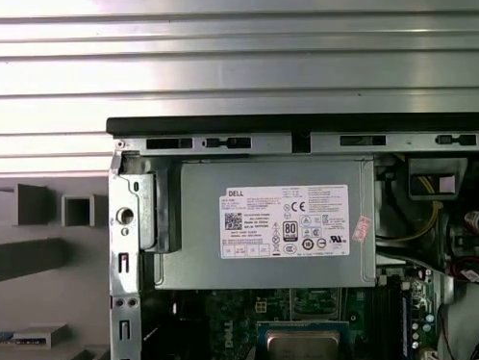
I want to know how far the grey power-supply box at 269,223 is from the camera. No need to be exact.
Roughly 9 inches
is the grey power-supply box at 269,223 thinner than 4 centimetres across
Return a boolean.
False
